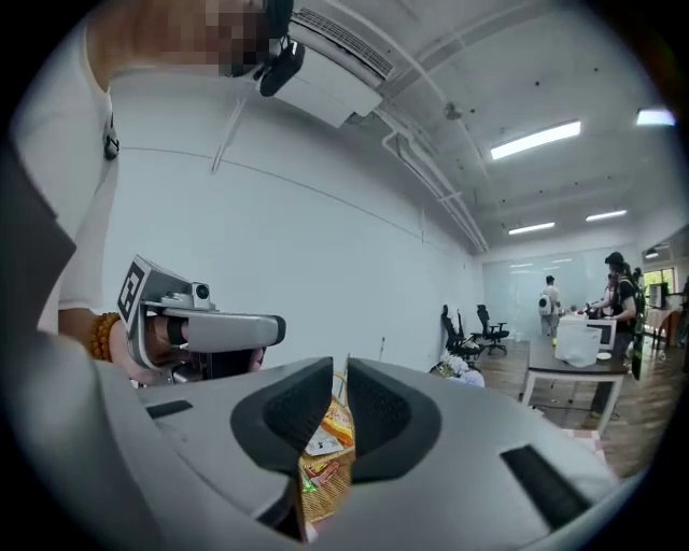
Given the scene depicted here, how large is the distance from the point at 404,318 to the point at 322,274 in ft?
3.772

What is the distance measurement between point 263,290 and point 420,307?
1896mm

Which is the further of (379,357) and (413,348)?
(413,348)

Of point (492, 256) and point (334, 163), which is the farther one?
point (492, 256)

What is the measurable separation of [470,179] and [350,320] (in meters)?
3.310

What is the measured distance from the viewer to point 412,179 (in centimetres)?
225.8

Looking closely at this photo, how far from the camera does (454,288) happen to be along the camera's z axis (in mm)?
2796

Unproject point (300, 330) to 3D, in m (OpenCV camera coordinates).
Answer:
(-0.305, 0.417, 1.123)

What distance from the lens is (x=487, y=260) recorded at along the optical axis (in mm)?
3537

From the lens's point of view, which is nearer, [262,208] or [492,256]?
[262,208]

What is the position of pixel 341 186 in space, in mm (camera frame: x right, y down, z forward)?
(-11, -844, 1461)

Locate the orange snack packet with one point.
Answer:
(339, 426)

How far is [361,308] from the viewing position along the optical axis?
145.2 cm

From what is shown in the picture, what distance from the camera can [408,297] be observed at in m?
1.881

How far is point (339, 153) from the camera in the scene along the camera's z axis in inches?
58.38

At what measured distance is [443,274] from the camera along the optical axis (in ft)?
8.225

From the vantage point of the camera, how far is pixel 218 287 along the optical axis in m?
0.850

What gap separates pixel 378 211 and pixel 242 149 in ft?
4.665
